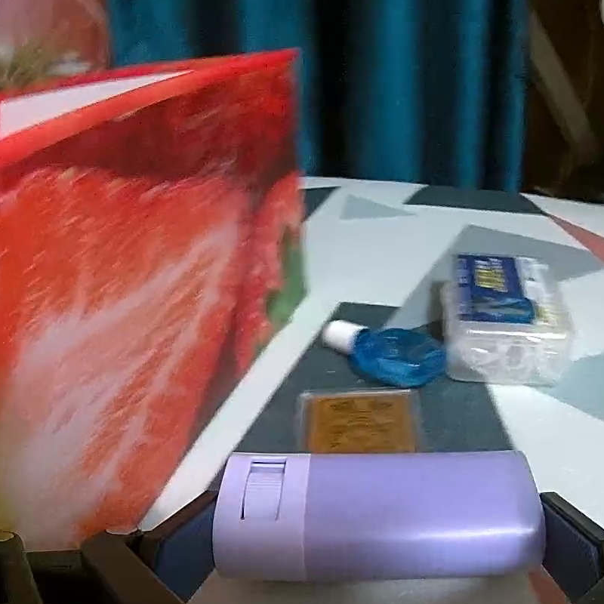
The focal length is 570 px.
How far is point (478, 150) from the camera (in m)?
0.62
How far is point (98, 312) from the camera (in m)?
0.14
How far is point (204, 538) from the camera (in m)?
0.11
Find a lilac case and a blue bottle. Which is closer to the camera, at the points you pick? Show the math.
Lilac case: pixel (292, 517), depth ≈ 11.7 cm
Blue bottle: pixel (397, 356), depth ≈ 23.6 cm
Comparison: 11.7 < 23.6
Closer to the camera: lilac case
